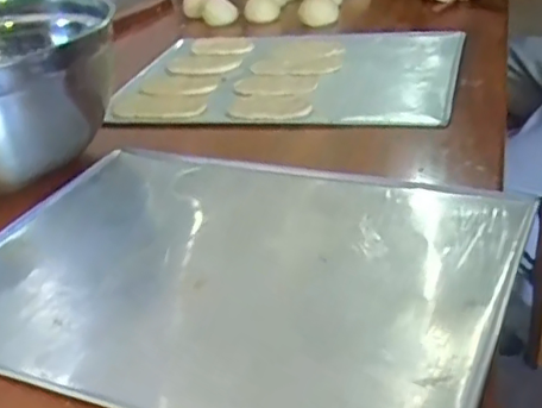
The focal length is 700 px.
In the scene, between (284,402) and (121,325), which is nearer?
(284,402)

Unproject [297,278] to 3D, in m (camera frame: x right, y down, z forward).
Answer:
(0.021, 0.059, 0.549)

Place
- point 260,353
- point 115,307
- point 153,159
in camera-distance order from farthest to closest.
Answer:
point 153,159 > point 115,307 > point 260,353

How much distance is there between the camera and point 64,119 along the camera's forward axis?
734 millimetres

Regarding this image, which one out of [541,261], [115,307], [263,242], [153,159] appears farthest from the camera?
[541,261]

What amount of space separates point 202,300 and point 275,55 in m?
0.562

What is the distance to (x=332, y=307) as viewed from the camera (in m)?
0.514

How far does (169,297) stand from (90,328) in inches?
2.47

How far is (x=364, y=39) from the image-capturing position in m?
1.041

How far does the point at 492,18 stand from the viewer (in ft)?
4.078

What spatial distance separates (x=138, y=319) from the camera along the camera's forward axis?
526 mm

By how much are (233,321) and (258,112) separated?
37.8cm

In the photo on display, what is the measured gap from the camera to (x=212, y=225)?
0.629 m

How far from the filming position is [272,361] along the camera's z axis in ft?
1.563

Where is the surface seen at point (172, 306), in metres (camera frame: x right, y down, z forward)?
(-0.075, 0.078, 0.536)

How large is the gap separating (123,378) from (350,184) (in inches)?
11.32

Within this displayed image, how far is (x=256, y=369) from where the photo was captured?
47.0 centimetres

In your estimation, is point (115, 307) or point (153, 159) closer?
point (115, 307)

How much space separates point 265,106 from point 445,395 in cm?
49.7

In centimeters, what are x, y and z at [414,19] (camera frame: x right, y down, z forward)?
(28.3, -36.4, 136.3)

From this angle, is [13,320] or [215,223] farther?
[215,223]

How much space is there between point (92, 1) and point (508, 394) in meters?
1.061

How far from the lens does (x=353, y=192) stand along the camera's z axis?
0.649 meters
